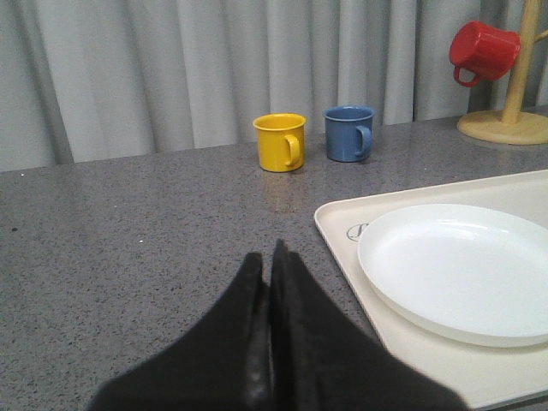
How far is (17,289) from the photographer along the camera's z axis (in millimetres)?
401

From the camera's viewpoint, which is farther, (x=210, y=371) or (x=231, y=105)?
(x=231, y=105)

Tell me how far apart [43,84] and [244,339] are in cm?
72.2

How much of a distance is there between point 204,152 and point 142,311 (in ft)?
1.27

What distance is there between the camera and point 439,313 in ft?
1.09

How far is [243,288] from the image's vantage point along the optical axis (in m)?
0.10

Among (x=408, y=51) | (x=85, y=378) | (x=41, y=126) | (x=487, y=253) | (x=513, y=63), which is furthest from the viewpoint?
(x=408, y=51)

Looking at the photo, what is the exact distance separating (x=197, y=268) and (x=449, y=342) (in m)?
0.23

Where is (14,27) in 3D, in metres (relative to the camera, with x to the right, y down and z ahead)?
(-0.381, -0.233, 0.620)

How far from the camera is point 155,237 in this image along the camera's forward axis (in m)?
0.47

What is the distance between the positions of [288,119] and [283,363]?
1.873ft

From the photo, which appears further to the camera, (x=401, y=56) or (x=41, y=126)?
(x=401, y=56)

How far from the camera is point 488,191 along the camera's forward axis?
20.26 inches

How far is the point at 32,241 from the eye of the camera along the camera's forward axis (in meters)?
0.48

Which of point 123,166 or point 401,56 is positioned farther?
point 401,56

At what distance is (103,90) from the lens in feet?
2.19

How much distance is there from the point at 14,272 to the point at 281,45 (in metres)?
0.49

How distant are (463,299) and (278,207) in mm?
237

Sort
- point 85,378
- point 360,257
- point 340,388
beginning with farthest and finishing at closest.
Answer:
point 360,257 > point 85,378 > point 340,388

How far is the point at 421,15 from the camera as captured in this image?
73.0 centimetres

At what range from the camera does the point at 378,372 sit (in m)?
0.06

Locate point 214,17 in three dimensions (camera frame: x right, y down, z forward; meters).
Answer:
(-0.094, -0.263, 0.657)

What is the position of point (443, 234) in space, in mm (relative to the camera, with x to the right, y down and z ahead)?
(172, 49, 432)
